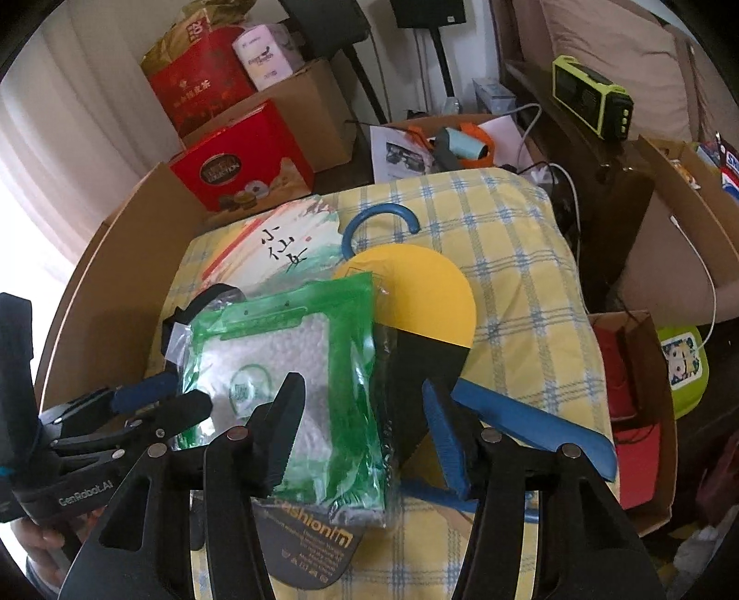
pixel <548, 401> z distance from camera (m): 0.12
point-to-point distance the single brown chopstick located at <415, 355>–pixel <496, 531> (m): single brown chopstick not visible
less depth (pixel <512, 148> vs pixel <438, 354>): pixel <438, 354>
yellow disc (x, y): <415, 286>
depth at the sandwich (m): no sandwich in view
